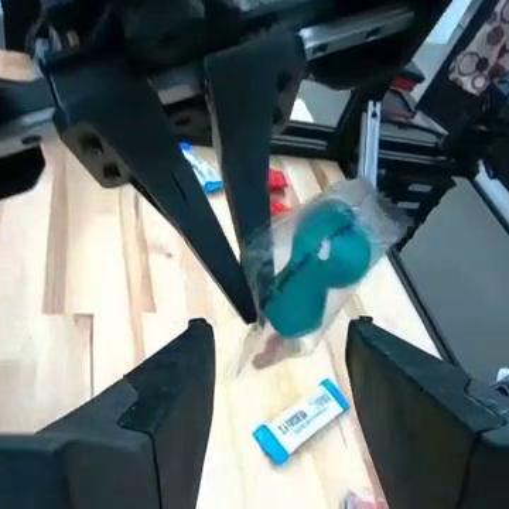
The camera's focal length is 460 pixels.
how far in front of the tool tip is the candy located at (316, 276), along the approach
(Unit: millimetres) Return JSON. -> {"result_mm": 20}
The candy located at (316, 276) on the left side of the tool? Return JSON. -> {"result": false}
